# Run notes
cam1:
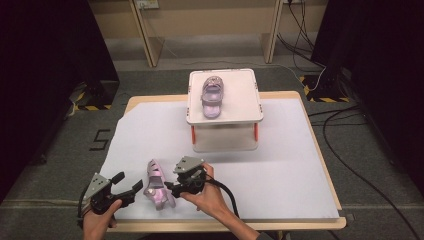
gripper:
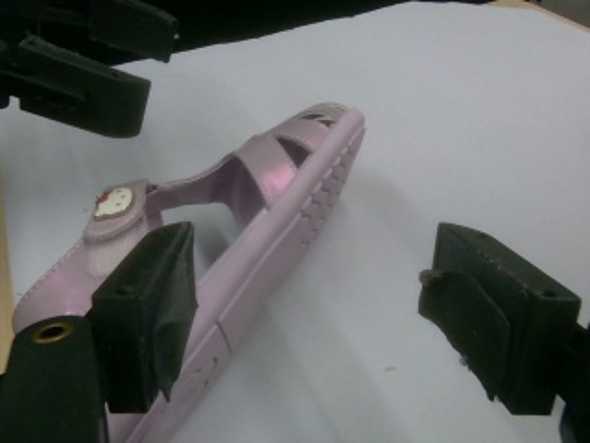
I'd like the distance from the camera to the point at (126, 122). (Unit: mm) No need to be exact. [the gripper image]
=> ~141 mm
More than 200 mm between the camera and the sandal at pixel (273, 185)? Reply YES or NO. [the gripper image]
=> NO
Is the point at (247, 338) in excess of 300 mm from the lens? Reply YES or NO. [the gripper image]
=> NO
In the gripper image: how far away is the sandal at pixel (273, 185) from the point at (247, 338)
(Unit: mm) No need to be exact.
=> ~74 mm
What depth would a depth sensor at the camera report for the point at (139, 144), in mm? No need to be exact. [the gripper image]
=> ~260 mm
